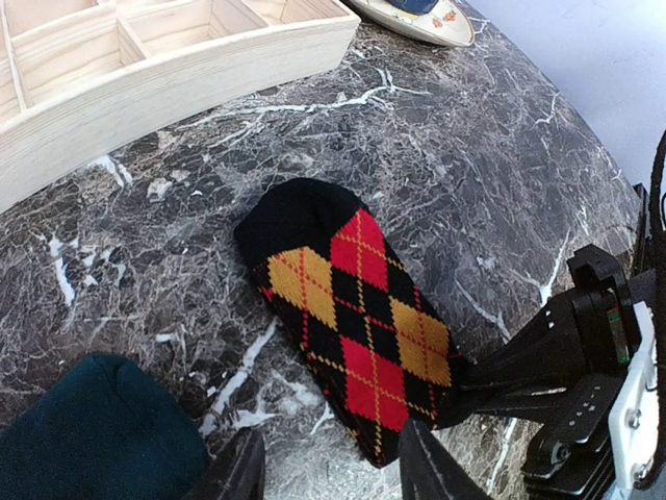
- Now determine: the spot at (447,470) or the dark teal sock at pixel (95,439), which is farther from the camera?
= dark teal sock at pixel (95,439)
- Along the viewing direction, how far away is the spot at (137,51)? Give it in cm. Number only.
= 17.1
- Is it the case that the spot at (156,485) lies farther from the camera than the spot at (545,20)? Yes or no?
= no
- Please compute the straight-line distance between the spot at (156,485) and the dark teal sock at pixel (95,439). Give it in cm. Number only.
= 3.4
